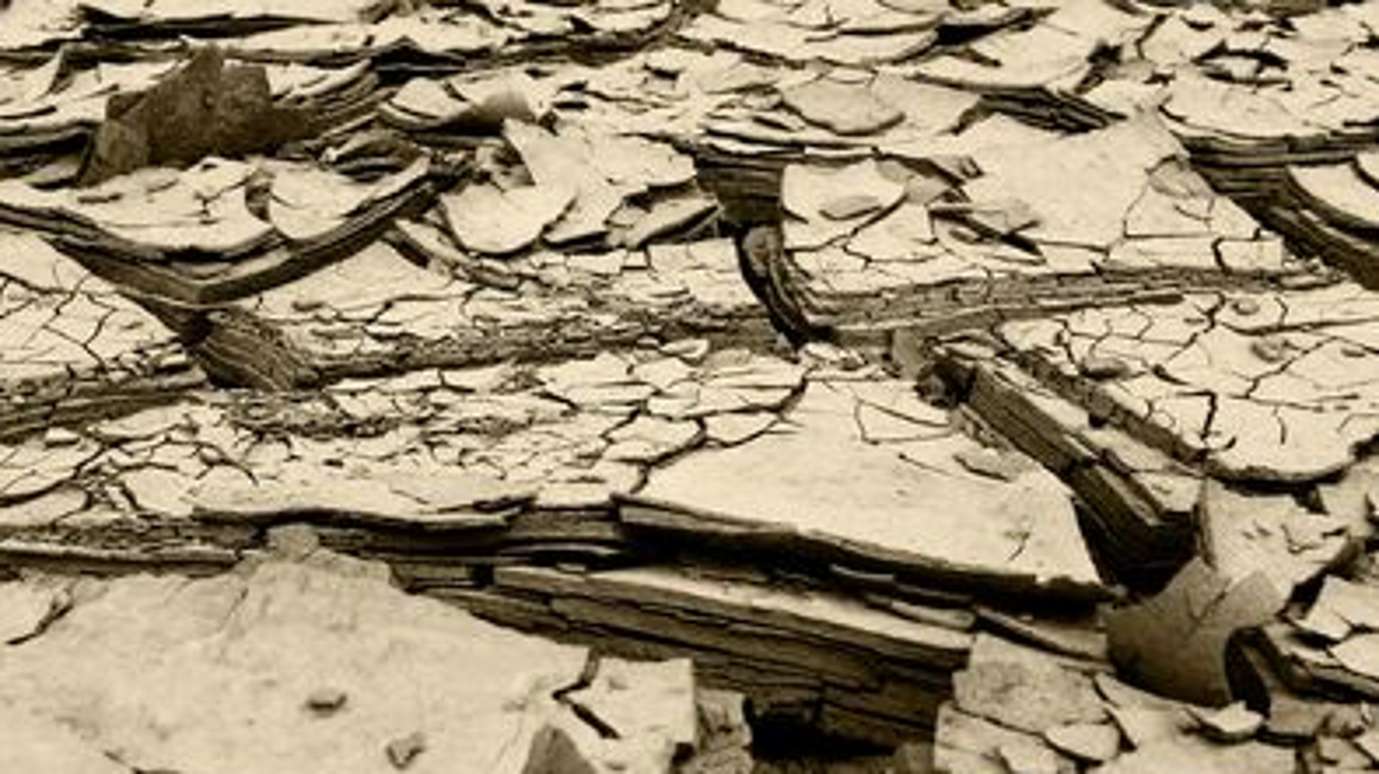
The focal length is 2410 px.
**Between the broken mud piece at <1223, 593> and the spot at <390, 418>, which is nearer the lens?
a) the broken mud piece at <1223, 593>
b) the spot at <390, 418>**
a)

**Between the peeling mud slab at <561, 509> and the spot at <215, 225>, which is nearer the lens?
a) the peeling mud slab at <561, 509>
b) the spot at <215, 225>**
a)

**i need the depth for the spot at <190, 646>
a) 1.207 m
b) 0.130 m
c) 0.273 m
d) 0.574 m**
d)

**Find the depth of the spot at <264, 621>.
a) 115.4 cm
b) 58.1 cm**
b)

